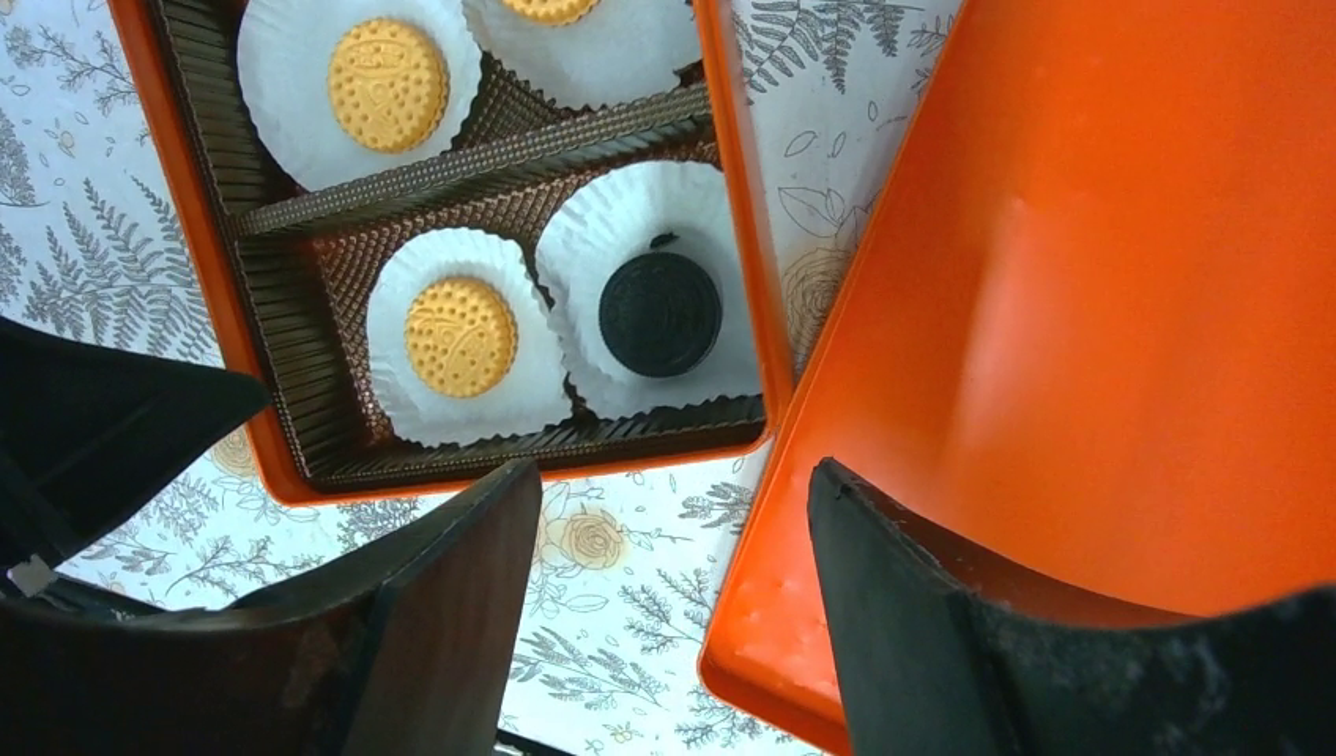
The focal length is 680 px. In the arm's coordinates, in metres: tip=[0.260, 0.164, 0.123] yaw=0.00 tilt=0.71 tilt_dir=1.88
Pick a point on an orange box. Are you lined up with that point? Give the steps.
Orange box: at (285, 252)
Going straight down, the gripper lands at: (751, 371)
Error right in the picture ~ -0.189 m
Error up in the picture ~ 0.046 m
Picture right, in the arm's axes = (cos(yaw), sin(yaw)) = (cos(0.00), sin(0.00)) = (1.000, 0.000)
Picture up, in the arm's axes = (-sin(yaw), cos(yaw)) = (0.000, 1.000)
Move = error right * picture right + error up * picture up = -0.189 * (1.000, 0.000) + 0.046 * (0.000, 1.000) = (-0.189, 0.046) m
New position = tip + move = (0.260, 0.164) + (-0.189, 0.046) = (0.071, 0.210) m
Distance to move = sqrt((-0.189)**2 + 0.046**2) = 0.195 m
Lined up (within 0.02 m)? 0.195 >= 0.02, so no
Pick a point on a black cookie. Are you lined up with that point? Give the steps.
Black cookie: at (660, 314)
Going straight down, the gripper lands at: (751, 371)
Error right in the picture ~ -0.032 m
Error up in the picture ~ 0.022 m
Picture right, in the arm's axes = (cos(yaw), sin(yaw)) = (cos(0.00), sin(0.00)) = (1.000, 0.000)
Picture up, in the arm's axes = (-sin(yaw), cos(yaw)) = (0.000, 1.000)
Move = error right * picture right + error up * picture up = -0.032 * (1.000, 0.000) + 0.022 * (0.000, 1.000) = (-0.032, 0.022) m
New position = tip + move = (0.260, 0.164) + (-0.032, 0.022) = (0.228, 0.186) m
Distance to move = sqrt((-0.032)**2 + 0.022**2) = 0.039 m
Lined up (within 0.02 m)? 0.039 >= 0.02, so no
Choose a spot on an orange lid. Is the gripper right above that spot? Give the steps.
Orange lid: at (1068, 381)
Going straight down, the gripper lands at: (751, 371)
Error right in the picture ~ 0.111 m
Error up in the picture ~ 0.000 m
Picture right, in the arm's axes = (cos(yaw), sin(yaw)) = (cos(0.00), sin(0.00)) = (1.000, 0.000)
Picture up, in the arm's axes = (-sin(yaw), cos(yaw)) = (0.000, 1.000)
Move = error right * picture right + error up * picture up = 0.111 * (1.000, 0.000) + 0.000 * (0.000, 1.000) = (0.111, 0.000) m
New position = tip + move = (0.260, 0.164) + (0.111, 0.000) = (0.371, 0.164) m
Distance to move = sqrt(0.111**2 + 0.000**2) = 0.111 m
Lined up (within 0.02 m)? 0.111 >= 0.02, so no
